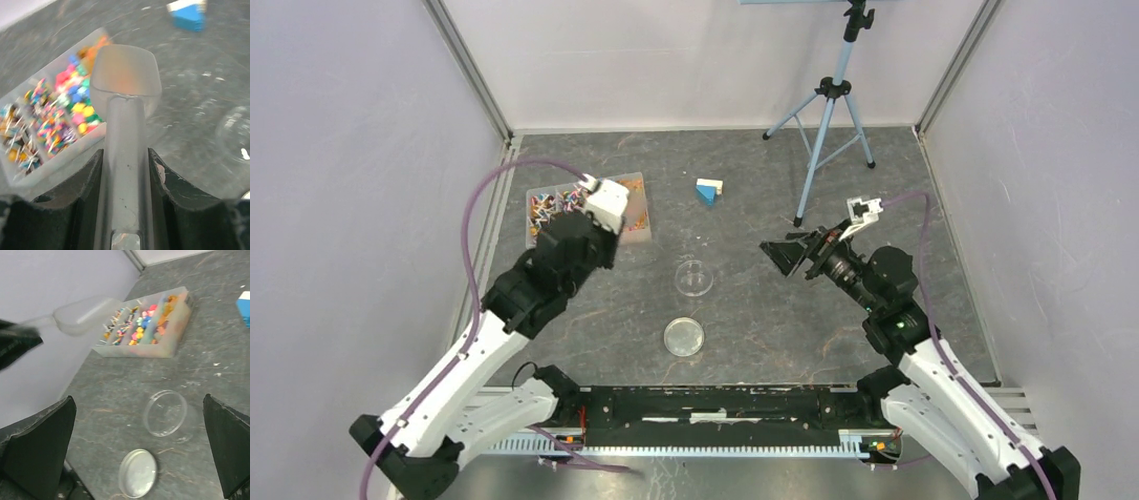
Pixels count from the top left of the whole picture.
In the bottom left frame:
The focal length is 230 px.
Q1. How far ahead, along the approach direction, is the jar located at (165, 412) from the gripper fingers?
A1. 145 mm.

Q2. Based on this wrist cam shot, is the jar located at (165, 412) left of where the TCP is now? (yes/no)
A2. No.

